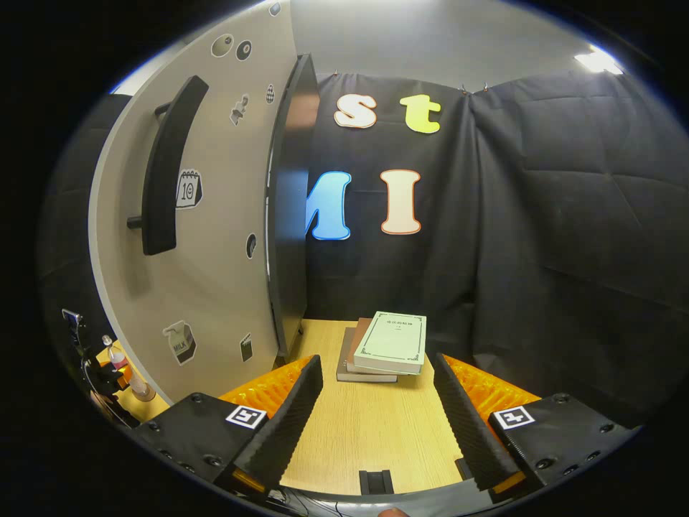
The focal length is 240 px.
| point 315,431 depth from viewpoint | 36 cm |
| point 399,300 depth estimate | 87 cm |
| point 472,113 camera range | 70 cm |
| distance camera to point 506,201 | 59 cm |
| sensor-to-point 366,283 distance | 87 cm |
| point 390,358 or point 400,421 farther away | point 390,358 |
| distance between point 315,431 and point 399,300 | 64 cm |
